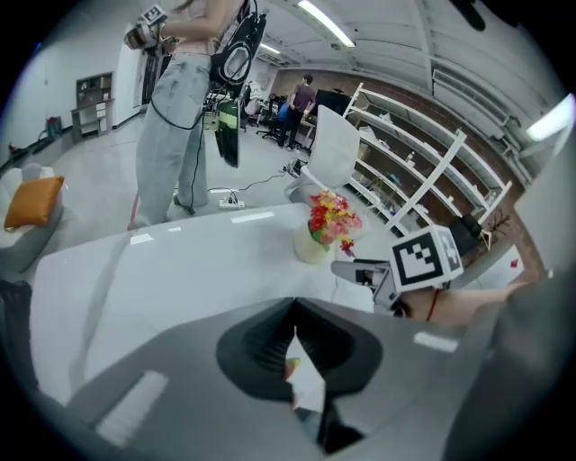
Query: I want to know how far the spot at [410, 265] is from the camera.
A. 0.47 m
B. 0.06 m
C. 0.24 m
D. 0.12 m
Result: D. 0.12 m
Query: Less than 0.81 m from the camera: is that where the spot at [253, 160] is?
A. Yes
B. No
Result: B. No
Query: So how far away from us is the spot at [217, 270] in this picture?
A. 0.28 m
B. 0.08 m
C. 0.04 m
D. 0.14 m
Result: A. 0.28 m
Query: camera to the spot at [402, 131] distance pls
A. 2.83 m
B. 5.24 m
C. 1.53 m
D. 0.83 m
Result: C. 1.53 m
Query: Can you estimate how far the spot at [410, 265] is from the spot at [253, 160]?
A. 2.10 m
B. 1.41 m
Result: A. 2.10 m
